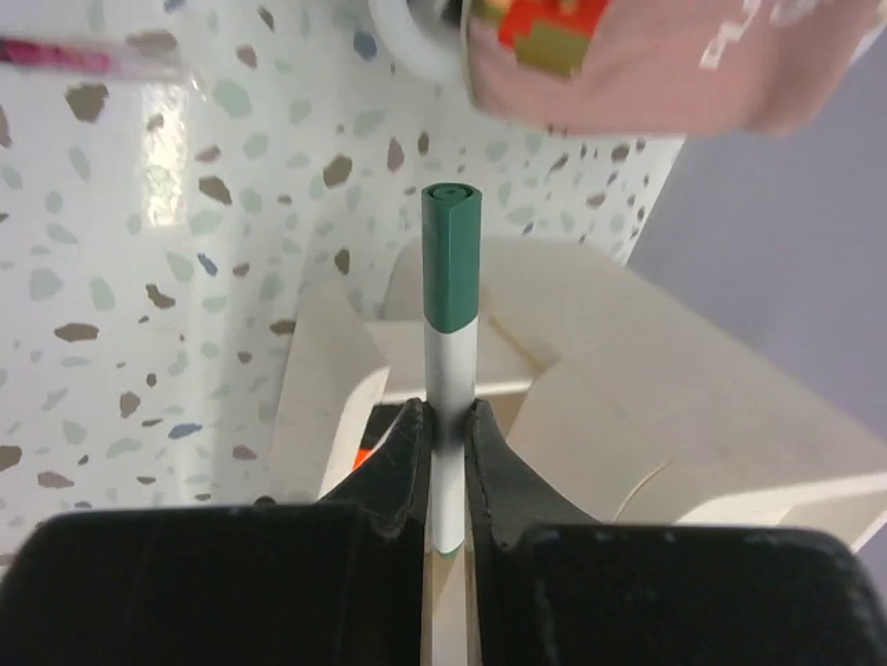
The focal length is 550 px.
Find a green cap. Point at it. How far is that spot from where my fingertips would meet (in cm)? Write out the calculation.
Where the fingertips would meet: pixel (449, 407), depth: about 14.9 cm
Green cap: pixel (451, 204), depth: about 10.3 cm
Ahead = object depth - fingertip depth = 10.3 - 14.9 = -4.6 cm
Right of the fingertips: about 0.1 cm
Down from the fingertips: about -4.4 cm
Distance = sqrt(ahead^2 + right^2 + down^2) = sqrt((-4.6)^2 + 0.1^2 + (-4.4)^2) = 6.4 cm
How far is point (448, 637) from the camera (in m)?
0.380
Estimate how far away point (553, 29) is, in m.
0.200
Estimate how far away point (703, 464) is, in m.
0.240
